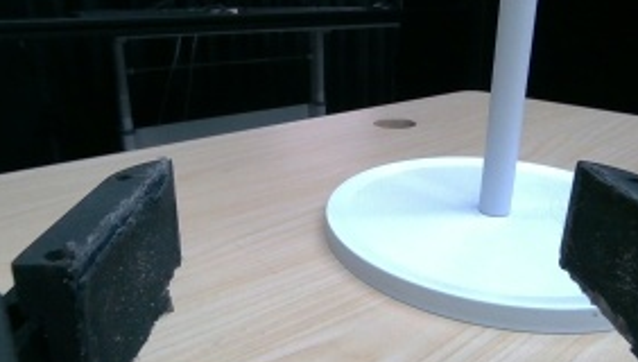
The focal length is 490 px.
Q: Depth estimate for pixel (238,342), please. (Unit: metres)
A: Around 0.21 metres
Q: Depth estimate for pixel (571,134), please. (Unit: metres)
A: Around 0.50 metres
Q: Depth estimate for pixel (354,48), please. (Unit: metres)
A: Around 1.48 metres
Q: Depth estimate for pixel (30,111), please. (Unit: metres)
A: Around 1.26 metres
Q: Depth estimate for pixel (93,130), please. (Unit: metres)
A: Around 1.34 metres
